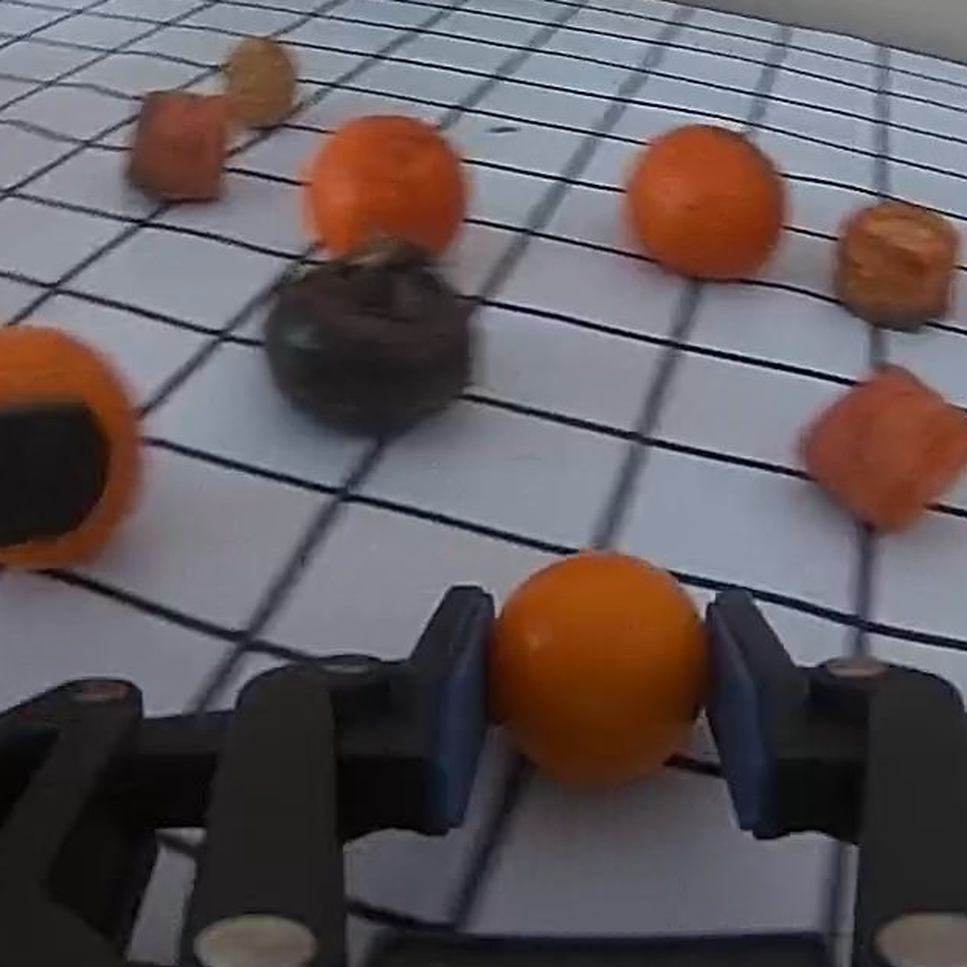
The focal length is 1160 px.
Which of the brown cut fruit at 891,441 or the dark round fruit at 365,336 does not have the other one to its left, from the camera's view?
The dark round fruit.
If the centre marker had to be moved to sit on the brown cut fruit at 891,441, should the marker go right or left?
Right.
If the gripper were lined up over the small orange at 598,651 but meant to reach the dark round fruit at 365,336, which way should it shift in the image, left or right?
Left.
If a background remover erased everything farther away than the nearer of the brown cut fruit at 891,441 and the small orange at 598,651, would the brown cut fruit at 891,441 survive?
No.
